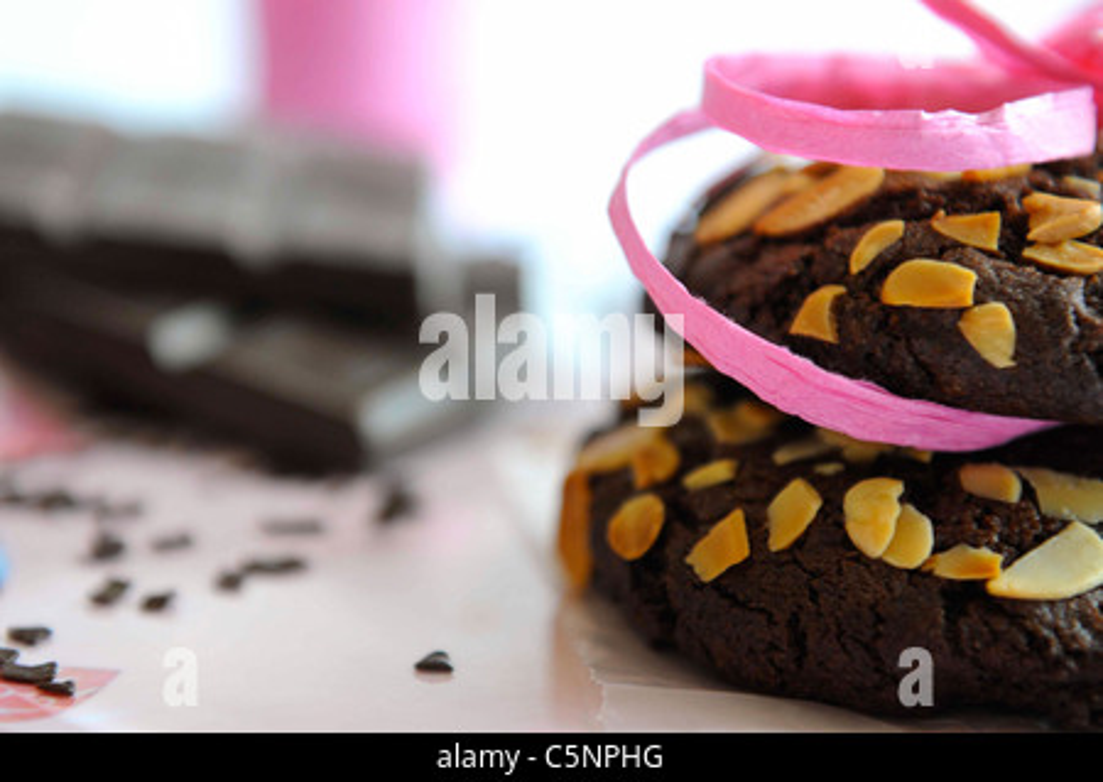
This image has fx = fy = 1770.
Is the almond flake at (574, 530) farther from the camera than the sliced almond on cookie at (930, 285), or is it the other way around?
[A] the almond flake
[B] the sliced almond on cookie
[A] the almond flake
